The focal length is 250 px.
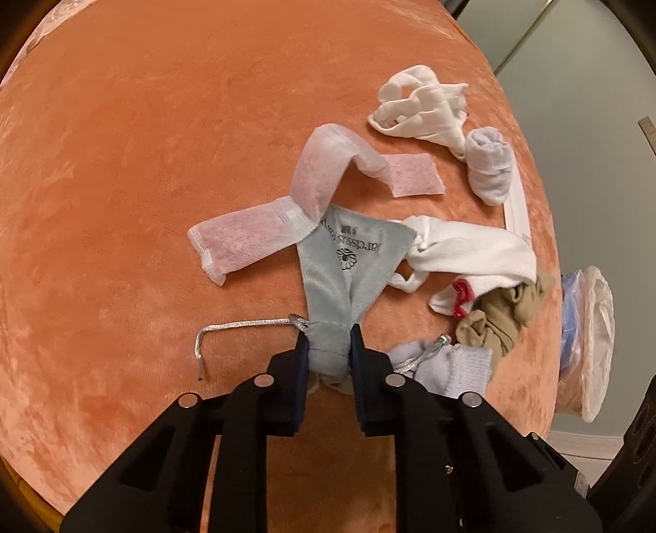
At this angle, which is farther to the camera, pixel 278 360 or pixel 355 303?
pixel 355 303

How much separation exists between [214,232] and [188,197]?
0.110 feet

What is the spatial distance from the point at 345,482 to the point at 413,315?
116 millimetres

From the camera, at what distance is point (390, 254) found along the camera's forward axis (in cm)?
12.6

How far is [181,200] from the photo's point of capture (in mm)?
128

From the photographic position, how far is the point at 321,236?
0.132 metres

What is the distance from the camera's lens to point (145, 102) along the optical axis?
5.27 inches

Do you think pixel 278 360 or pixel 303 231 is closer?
pixel 278 360

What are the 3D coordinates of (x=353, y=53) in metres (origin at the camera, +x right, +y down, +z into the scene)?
(0.028, -0.238, 0.209)

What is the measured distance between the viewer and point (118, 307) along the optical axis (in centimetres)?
10.4

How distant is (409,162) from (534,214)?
191 millimetres

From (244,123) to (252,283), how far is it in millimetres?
114

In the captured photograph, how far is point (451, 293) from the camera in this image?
15.0 centimetres

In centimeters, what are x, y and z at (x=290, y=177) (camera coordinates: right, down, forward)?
(-2.3, -5.5, 15.0)

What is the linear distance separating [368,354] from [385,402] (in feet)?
0.086

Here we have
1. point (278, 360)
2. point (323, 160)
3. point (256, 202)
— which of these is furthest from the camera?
point (256, 202)

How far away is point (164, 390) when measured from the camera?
0.102m

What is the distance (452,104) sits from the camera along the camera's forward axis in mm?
189

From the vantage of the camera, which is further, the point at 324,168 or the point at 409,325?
the point at 409,325

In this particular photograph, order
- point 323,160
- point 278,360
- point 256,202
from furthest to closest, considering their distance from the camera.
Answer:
1. point 256,202
2. point 323,160
3. point 278,360

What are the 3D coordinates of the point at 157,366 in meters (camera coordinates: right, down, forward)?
(-0.090, 0.053, 0.104)

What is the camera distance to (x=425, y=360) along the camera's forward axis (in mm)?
114

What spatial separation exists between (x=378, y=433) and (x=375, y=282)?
0.075 m
